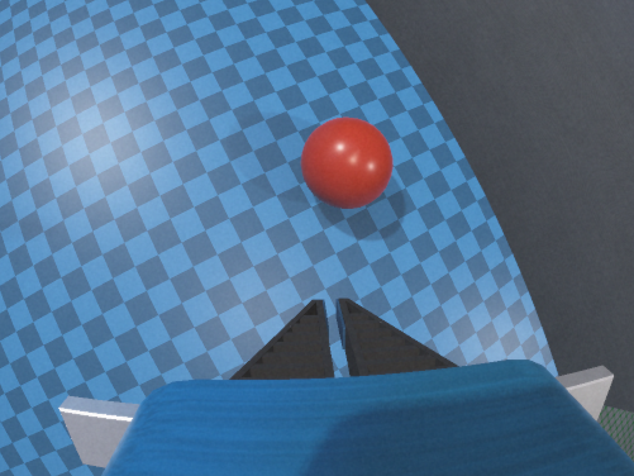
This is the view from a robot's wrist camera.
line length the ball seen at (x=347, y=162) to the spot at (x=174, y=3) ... 23.8 centimeters
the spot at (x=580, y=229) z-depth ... 55.5 centimeters
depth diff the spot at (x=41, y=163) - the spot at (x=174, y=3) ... -4.1 centimeters
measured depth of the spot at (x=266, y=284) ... 28.7 centimeters
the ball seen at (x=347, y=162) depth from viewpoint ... 24.4 centimeters
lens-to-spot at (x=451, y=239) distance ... 32.3 centimeters
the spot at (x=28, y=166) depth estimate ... 25.8 centimeters
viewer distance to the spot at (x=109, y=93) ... 28.0 centimeters
